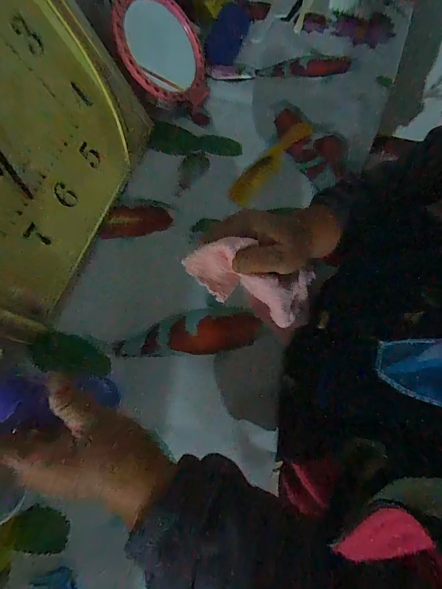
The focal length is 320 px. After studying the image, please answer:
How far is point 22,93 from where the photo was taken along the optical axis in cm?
42.6

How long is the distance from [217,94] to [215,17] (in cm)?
28.5

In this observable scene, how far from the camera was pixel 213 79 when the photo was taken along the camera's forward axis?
0.594 metres

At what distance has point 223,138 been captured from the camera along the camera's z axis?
1.883 ft

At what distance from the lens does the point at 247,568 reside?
0.257 meters

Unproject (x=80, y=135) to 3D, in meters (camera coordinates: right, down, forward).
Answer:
(-0.206, -0.245, 0.485)

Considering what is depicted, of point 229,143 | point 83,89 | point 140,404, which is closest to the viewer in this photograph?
point 140,404

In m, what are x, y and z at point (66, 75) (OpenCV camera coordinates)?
(-0.208, -0.309, 0.440)

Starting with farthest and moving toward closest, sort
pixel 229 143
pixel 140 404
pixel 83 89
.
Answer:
pixel 229 143 > pixel 83 89 > pixel 140 404

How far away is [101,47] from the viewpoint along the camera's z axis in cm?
45.6

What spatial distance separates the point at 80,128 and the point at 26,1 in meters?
0.145

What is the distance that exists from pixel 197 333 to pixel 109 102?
1.253 feet

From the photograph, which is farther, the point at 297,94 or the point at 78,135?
the point at 297,94

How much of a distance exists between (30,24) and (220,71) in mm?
339

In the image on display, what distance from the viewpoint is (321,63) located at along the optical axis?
1.964ft

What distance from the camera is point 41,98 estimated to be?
0.436 m

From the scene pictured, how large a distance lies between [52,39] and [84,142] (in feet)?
0.420

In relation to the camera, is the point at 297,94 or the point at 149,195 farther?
the point at 297,94

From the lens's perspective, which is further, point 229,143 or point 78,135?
point 229,143

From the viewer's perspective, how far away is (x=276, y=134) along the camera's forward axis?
1.813 feet

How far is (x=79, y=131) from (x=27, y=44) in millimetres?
111

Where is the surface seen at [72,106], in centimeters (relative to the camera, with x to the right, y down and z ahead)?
(-20.9, -27.7, 46.1)

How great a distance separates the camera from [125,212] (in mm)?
528
